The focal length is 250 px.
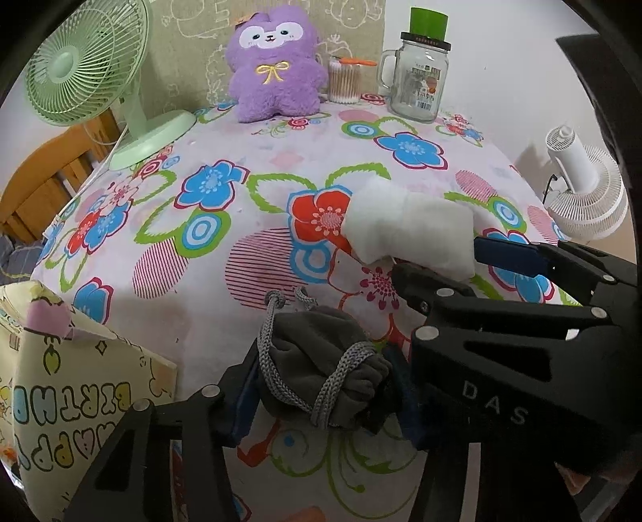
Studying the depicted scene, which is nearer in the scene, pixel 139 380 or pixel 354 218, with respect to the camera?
pixel 139 380

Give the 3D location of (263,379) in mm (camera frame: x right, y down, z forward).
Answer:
(-25, 40, 94)

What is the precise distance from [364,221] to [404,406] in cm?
10.3

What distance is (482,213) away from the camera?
188mm

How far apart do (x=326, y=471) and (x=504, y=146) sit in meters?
0.73

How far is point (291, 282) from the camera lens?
5.90 inches

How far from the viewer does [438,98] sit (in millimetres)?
258

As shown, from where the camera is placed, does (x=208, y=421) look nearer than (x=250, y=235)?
Yes

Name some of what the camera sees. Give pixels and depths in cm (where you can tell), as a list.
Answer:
- gray drawstring pouch [321, 373]: 9.5 cm
- purple plush toy [275, 59]
- flowered tabletop [250, 144]: 24.6 cm

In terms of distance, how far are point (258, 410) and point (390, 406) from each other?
0.07 metres

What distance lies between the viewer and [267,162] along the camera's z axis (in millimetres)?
222

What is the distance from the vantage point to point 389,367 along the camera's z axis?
0.312ft

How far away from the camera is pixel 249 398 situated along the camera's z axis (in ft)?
0.27

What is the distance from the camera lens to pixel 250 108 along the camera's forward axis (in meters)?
0.26

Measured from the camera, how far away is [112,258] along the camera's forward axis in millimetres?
163

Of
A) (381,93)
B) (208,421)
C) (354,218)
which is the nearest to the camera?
(208,421)

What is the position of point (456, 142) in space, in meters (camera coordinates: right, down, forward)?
(0.183, -0.191, 0.265)

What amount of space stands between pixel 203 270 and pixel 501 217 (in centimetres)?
26.1
